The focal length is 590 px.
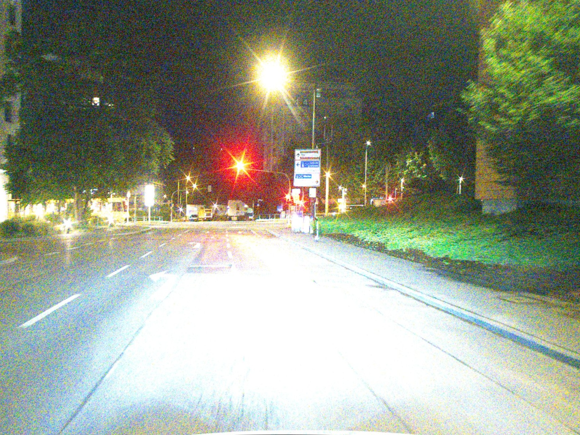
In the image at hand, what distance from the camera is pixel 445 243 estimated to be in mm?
18413

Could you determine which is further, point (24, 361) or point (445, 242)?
point (445, 242)

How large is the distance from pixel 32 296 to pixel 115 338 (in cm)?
396

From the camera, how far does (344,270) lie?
53.9ft

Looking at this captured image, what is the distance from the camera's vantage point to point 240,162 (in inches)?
2261

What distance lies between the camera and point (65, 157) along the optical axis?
35.6m

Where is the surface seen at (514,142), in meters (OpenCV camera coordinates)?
(4.58, -1.46, 12.03)

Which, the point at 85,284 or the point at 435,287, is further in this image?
the point at 435,287

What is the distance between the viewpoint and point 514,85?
11926 millimetres

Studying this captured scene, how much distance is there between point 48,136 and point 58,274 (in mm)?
23555

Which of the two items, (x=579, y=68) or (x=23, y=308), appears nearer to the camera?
(x=23, y=308)

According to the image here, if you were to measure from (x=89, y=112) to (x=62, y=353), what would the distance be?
3322 cm

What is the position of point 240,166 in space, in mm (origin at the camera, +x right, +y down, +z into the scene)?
(-4913, -4751, 57579)

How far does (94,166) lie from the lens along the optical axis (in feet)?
115

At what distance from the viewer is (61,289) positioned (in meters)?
11.1

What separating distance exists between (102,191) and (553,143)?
1243 inches

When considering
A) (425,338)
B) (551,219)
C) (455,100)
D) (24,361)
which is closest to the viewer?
(24,361)

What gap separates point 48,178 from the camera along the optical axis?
38.0m

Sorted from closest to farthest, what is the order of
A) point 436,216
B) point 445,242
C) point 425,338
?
point 425,338
point 445,242
point 436,216

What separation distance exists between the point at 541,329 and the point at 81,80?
123ft

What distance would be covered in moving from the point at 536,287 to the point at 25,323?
966 centimetres

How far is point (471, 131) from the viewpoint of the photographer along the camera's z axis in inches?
514

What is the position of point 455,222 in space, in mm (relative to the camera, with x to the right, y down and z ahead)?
(6290, 178, 22325)
